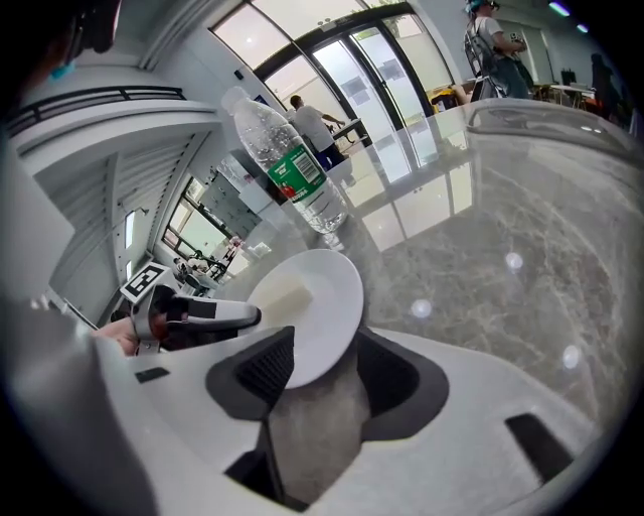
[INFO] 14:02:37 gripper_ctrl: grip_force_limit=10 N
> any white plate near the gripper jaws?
Yes, there's a white plate right by the jaws.
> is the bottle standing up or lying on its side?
Standing upright
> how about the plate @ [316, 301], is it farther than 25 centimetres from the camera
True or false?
False
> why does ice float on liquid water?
Ice is less dense than liquid water, so it floats.
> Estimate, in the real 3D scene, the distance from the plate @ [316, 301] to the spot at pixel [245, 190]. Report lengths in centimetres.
303.4 centimetres
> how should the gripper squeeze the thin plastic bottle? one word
Gently
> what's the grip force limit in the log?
10 N
